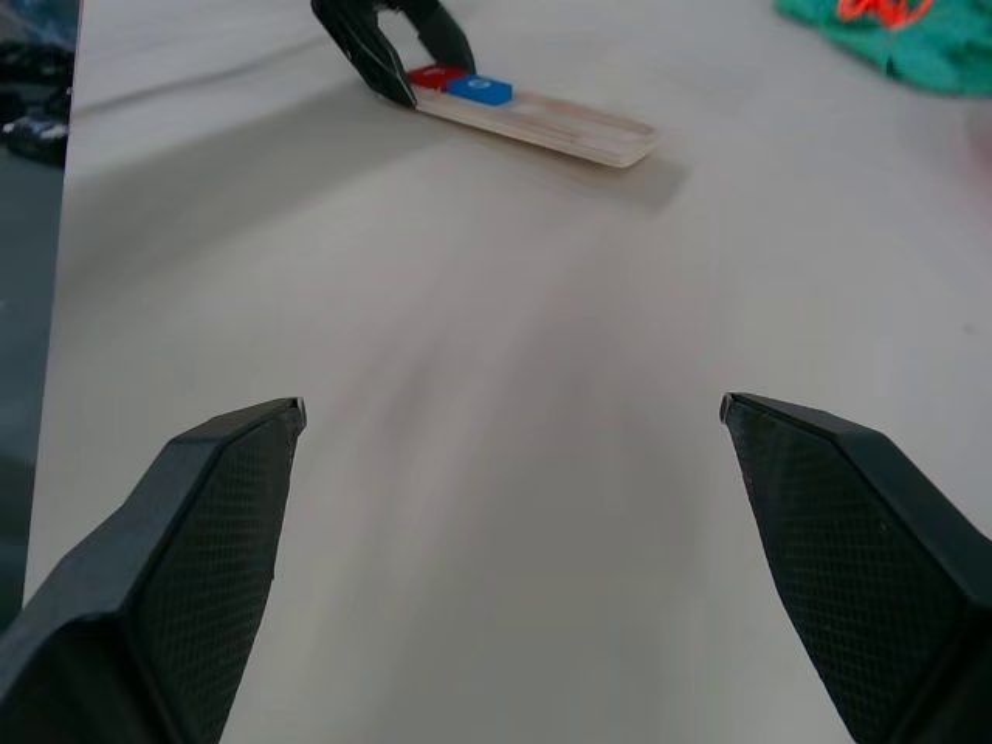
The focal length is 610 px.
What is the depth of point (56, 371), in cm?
23.1
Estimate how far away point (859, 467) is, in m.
0.07
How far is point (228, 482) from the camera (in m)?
0.07
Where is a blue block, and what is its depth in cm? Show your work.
Pixel: (481, 89)
Edges: (450, 82), (511, 97)
Span in the image = sqrt((511 - 450)^2 + (97 - 82)^2) = 63 px
Actual span ≈ 4.3 cm
Depth = focal length * actual span / span in the image = 610 * 4.3 / 63 = 41.6 cm
